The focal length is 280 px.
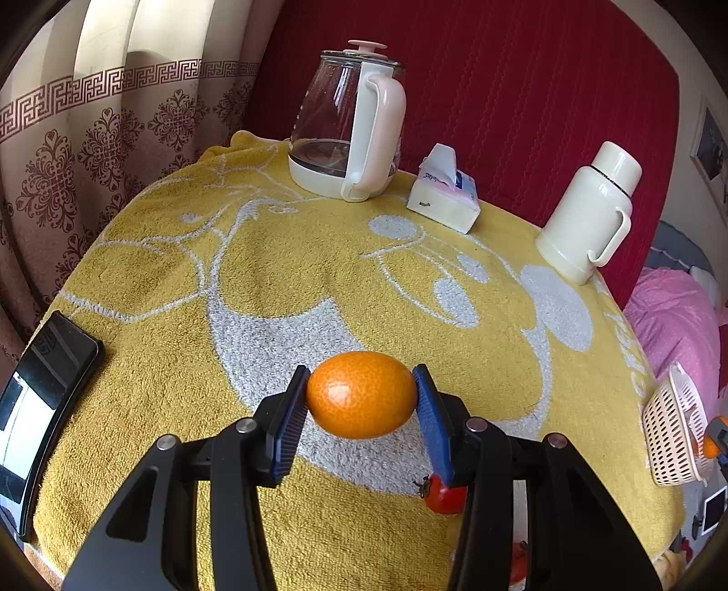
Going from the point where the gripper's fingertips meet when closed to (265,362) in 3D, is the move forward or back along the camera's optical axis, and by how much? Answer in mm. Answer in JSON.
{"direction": "forward", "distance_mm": 30}

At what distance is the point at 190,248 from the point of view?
205mm

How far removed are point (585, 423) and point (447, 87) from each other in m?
0.913

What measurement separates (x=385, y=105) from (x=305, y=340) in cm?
21.6

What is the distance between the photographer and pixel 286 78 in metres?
0.696

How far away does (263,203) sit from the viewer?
268 millimetres

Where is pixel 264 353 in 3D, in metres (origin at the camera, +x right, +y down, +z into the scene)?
(-0.060, 0.033, 0.164)

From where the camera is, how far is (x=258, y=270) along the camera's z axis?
0.209m

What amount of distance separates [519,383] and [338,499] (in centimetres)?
16.7

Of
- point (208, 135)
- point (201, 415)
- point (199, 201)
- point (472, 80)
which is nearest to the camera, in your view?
point (201, 415)

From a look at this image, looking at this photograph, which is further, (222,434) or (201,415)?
(201,415)

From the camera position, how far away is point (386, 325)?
0.206 meters

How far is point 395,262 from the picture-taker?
25.5 cm

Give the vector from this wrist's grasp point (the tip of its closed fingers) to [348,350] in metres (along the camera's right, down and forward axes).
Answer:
(-0.008, -0.002, 0.053)

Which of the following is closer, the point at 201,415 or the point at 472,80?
the point at 201,415

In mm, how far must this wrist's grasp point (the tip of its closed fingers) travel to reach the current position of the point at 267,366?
63

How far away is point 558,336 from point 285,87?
1.002m

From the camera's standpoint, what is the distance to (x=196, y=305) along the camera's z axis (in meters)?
0.170

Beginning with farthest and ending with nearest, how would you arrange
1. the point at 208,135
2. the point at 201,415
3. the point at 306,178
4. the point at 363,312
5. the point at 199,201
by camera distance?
the point at 208,135
the point at 306,178
the point at 199,201
the point at 363,312
the point at 201,415

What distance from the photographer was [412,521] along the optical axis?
0.113 metres

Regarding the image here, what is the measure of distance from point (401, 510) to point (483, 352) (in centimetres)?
14.1

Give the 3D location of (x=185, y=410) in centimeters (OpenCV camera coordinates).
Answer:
(-9.7, 6.1, 12.4)

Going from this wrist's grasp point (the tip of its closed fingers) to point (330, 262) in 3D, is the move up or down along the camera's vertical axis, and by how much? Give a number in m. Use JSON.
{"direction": "up", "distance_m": 0.066}

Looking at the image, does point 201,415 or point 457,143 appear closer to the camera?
point 201,415

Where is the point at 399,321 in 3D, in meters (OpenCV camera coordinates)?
(0.029, 0.017, 0.212)

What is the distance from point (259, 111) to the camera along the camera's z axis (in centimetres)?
76.8

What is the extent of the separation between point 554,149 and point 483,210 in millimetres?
632
